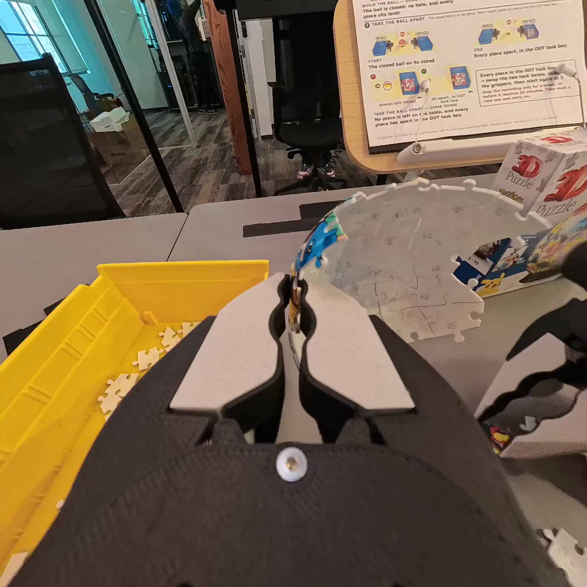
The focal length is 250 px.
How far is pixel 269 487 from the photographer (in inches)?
1.81

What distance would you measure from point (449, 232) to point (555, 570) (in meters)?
0.146

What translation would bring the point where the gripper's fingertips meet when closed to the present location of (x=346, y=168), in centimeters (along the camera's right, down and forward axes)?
(54.0, -126.2, 236.7)

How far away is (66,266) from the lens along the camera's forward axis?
0.491m

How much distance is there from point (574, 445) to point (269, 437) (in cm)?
23.6

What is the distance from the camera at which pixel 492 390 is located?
0.740ft

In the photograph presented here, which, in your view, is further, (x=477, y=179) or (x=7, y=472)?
(x=477, y=179)

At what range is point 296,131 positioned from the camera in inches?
65.66

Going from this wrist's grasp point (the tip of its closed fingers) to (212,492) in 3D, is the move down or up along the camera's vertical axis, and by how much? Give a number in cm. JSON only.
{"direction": "down", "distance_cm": 4.7}

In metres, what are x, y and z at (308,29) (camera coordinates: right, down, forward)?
(0.085, -1.544, 1.439)

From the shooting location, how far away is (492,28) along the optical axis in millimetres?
304

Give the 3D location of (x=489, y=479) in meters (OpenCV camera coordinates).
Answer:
(0.040, 0.038, 0.050)

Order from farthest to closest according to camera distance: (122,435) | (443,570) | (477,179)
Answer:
(477,179) > (122,435) > (443,570)

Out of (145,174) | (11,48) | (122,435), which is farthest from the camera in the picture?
(11,48)

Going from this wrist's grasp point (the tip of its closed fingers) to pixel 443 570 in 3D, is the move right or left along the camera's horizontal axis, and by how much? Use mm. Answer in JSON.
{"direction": "right", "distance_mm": 22}

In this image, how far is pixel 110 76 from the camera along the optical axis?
4333 mm

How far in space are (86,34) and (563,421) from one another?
680.9cm

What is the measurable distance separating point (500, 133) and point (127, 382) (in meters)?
0.548

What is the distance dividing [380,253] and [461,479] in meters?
0.128

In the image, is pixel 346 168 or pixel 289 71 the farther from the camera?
pixel 346 168

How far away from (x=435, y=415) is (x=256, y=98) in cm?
396.6

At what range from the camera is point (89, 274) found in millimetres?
466

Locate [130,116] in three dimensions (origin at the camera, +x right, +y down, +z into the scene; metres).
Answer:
(-2.085, -2.265, 3.143)

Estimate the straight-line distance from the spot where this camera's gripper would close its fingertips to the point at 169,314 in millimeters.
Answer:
272

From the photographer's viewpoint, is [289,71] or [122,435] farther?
[289,71]

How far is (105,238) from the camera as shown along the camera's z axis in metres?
0.560

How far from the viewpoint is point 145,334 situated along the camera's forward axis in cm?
34.7
